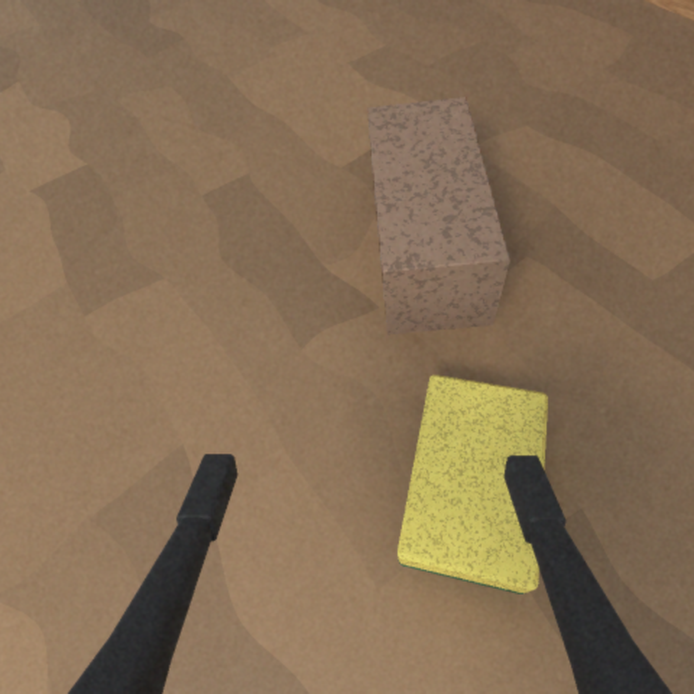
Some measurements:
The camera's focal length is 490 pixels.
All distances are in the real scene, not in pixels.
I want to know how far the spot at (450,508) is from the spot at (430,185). about 6.8 inches
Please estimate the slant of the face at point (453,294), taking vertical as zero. about 0°
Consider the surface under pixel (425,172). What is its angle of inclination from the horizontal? about 0°
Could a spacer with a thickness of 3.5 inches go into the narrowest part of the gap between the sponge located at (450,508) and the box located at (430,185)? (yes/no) no
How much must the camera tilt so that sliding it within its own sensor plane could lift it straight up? about 59°
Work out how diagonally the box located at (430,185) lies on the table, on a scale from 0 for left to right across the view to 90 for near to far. about 88°
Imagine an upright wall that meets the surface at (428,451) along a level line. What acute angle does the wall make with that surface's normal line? about 1°
